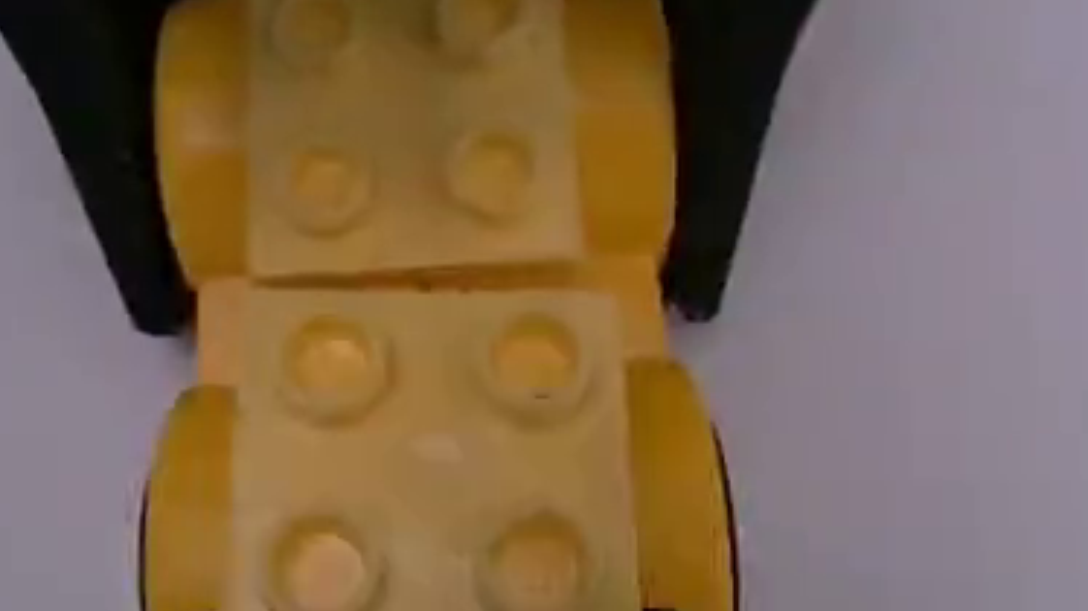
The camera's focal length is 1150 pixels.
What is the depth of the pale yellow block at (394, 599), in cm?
8.9
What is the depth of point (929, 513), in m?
0.14
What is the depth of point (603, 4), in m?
0.12
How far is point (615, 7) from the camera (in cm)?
11.5
